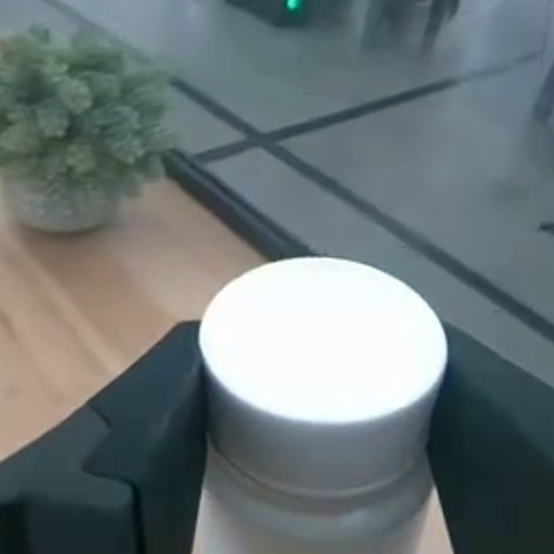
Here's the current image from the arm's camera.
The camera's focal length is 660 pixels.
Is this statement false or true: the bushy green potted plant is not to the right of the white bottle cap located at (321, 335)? true
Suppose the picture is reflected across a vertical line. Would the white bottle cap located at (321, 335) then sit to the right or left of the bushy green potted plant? left
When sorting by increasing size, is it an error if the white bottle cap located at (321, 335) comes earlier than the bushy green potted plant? no
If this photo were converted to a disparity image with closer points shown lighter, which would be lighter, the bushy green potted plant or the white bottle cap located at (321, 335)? the white bottle cap
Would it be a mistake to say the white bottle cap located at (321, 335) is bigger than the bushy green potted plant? yes
